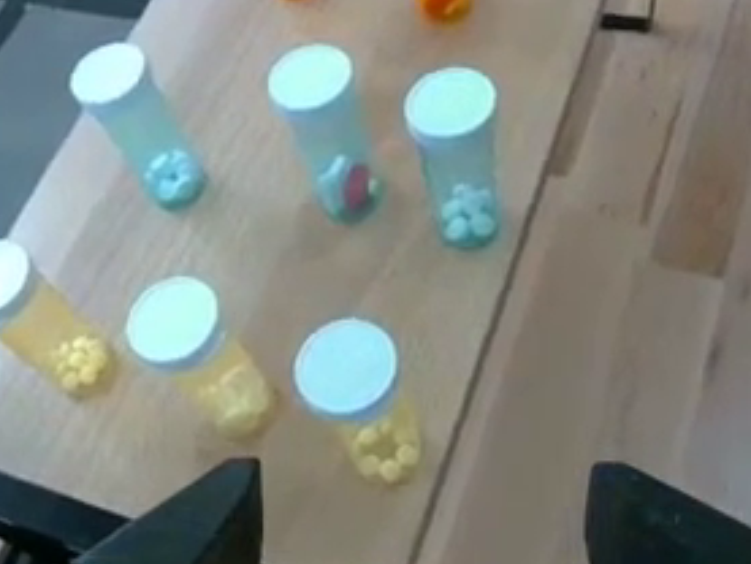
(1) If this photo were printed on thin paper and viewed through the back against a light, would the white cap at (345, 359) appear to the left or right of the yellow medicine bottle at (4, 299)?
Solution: Left
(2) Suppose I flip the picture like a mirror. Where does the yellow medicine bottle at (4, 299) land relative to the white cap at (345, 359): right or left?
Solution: Right
